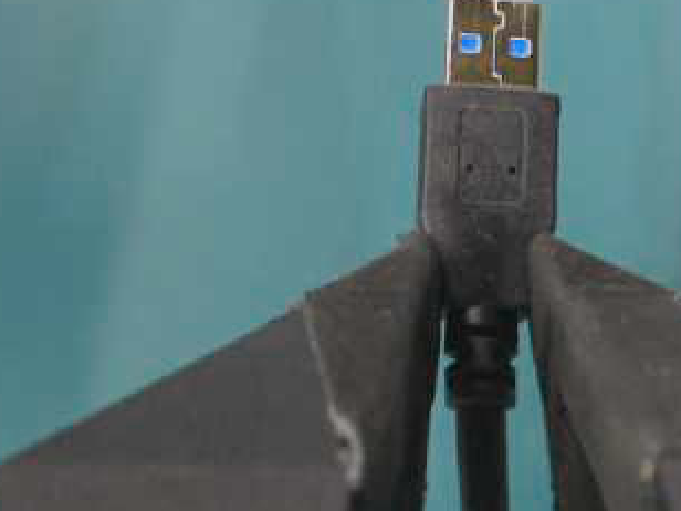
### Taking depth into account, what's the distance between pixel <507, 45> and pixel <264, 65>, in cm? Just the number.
10.4

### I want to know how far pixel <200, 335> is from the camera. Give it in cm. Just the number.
24.3

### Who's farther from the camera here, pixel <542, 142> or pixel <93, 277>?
pixel <93, 277>

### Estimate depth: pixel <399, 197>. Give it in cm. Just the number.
25.4

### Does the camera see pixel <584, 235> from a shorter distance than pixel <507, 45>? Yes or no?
no

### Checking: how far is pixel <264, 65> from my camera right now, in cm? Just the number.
26.4

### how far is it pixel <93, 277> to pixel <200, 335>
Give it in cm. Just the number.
2.1

